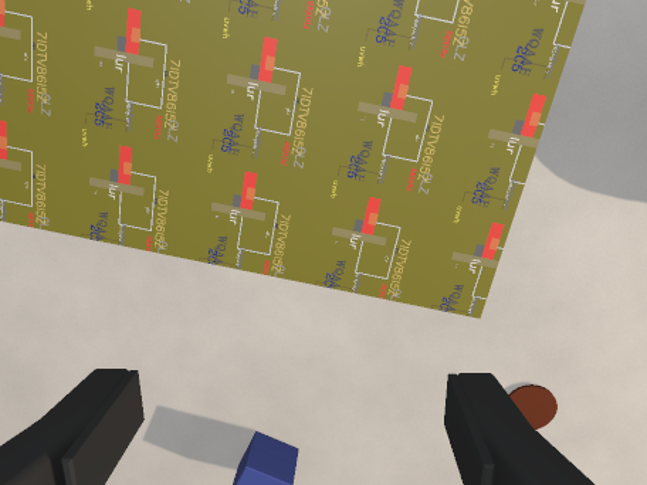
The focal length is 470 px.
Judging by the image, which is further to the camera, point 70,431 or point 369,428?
point 369,428

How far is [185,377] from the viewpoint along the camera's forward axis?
240 mm

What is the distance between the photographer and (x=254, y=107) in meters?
0.186

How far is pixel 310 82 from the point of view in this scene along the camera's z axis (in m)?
0.181

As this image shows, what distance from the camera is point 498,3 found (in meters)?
0.168

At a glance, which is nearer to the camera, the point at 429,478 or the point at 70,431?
the point at 70,431

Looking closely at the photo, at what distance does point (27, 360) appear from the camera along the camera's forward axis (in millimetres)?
243

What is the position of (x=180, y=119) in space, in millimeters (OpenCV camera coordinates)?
(-57, -50, 189)

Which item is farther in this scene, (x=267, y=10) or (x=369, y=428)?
(x=369, y=428)

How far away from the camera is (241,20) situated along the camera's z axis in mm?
176

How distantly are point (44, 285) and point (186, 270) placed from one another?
71 mm

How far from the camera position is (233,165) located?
0.194 metres

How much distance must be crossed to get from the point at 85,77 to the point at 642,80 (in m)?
0.220

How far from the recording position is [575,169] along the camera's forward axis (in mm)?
194

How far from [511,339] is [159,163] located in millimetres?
177

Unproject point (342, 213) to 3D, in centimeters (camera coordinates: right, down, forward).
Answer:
(0.8, -1.2, 19.7)

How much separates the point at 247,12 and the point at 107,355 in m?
0.176
